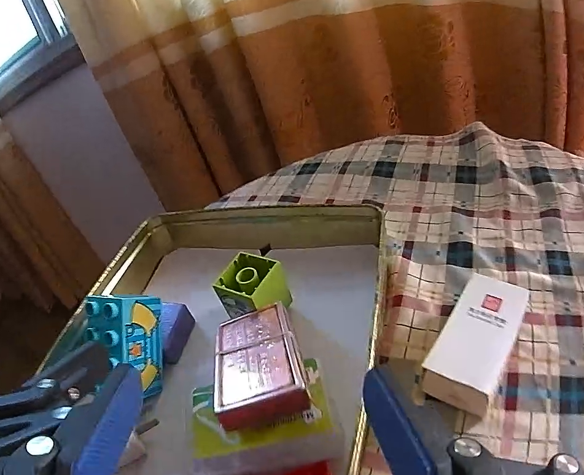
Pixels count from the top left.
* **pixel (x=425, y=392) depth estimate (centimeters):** 18.3
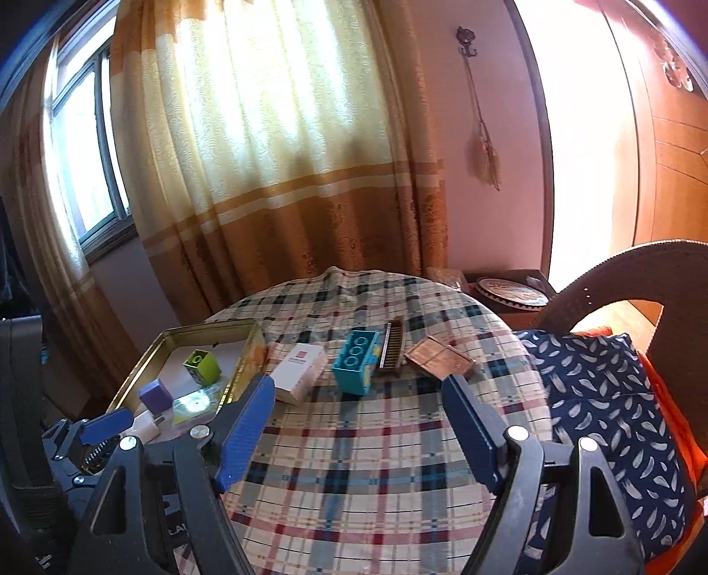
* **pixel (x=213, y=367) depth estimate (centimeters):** 31.2
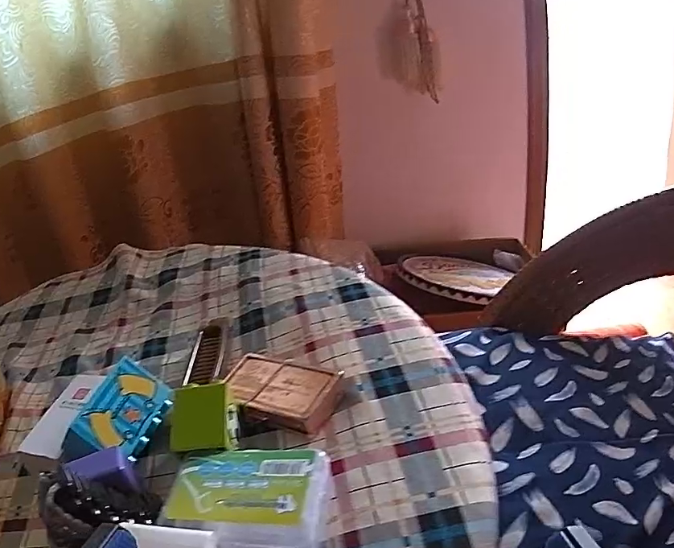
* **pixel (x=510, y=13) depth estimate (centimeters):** 86.6
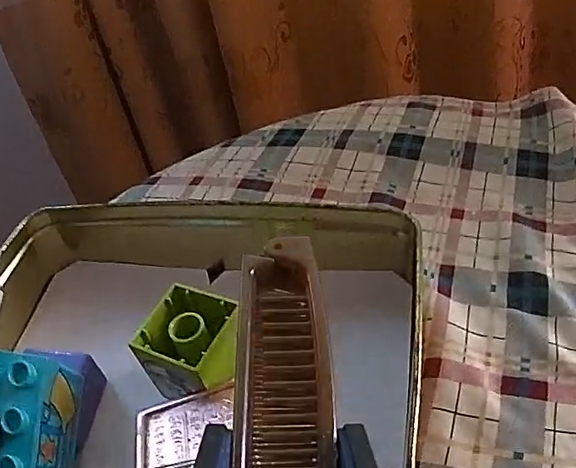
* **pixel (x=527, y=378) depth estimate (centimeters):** 18.8
